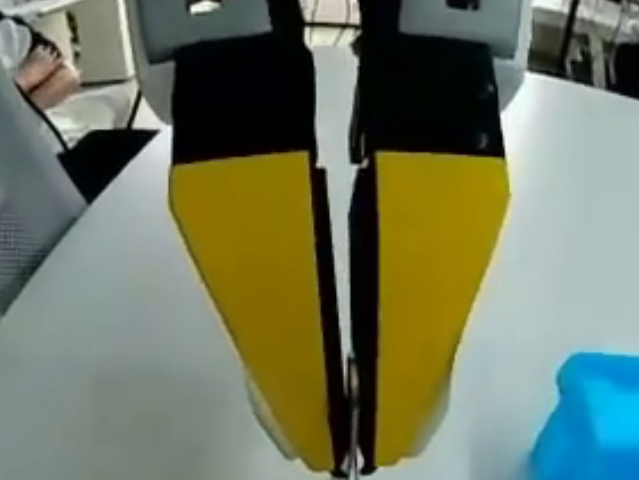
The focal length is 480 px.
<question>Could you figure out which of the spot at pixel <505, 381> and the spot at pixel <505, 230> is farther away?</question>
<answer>the spot at pixel <505, 230></answer>
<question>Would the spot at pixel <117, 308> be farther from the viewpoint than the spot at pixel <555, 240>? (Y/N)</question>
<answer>N</answer>
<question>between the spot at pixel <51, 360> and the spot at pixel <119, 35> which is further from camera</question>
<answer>the spot at pixel <119, 35></answer>
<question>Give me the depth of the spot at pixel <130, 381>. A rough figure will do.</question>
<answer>20 cm</answer>
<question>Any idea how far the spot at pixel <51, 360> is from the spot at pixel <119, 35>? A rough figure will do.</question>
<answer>334 cm</answer>
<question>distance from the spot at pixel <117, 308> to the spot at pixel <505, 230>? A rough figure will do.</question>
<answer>24 cm</answer>
